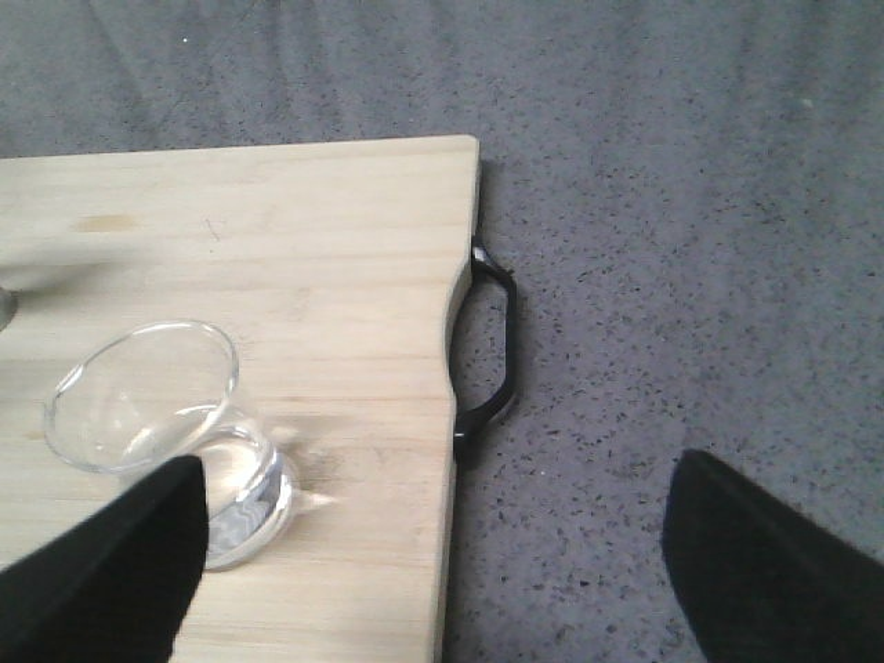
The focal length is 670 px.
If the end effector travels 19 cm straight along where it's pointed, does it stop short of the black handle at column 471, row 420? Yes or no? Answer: no
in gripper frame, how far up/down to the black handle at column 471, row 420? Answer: down 4.6 cm
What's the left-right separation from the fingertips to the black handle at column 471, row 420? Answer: right 1.0 cm
